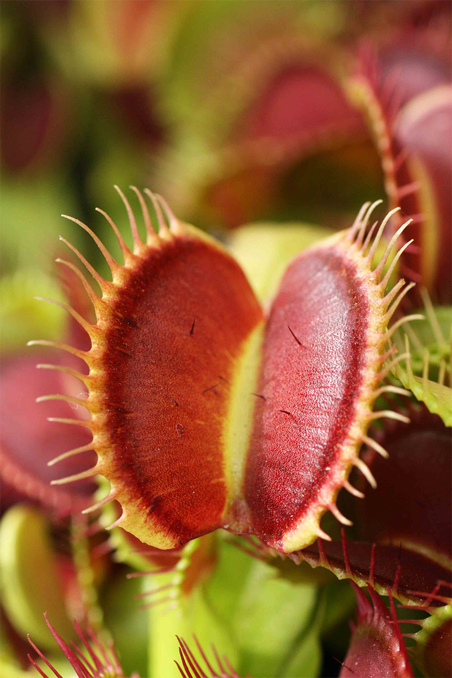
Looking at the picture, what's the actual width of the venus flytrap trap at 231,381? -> 30 mm
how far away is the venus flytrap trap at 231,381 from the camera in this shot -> 84 mm
